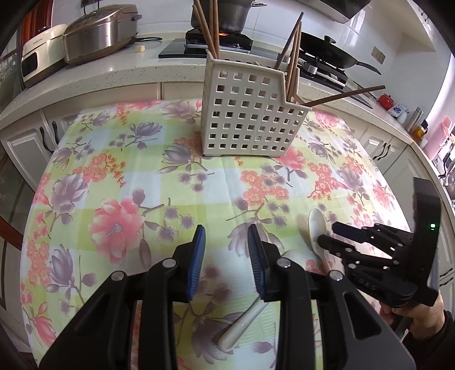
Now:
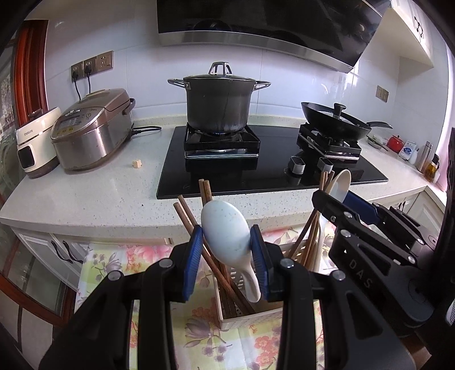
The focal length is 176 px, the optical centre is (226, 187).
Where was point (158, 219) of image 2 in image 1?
[158, 63]
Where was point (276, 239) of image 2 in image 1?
hidden
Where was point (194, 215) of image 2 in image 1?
[191, 62]
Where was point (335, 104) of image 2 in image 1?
[326, 36]
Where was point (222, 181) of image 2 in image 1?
hidden
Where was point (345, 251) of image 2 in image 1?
on the gripper
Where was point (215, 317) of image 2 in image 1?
[198, 146]
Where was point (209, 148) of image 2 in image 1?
hidden
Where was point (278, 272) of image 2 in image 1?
on the gripper
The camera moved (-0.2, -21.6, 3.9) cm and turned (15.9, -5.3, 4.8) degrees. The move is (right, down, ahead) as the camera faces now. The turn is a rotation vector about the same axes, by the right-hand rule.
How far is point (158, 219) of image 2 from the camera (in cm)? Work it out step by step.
Same point in image 1: (158, 63)
Lens distortion: too large to triangulate
Depth by eye ≈ 30.6 cm
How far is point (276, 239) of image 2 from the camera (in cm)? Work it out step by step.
Same point in image 1: hidden, so can't triangulate
Depth by eye ≈ 39.3 cm
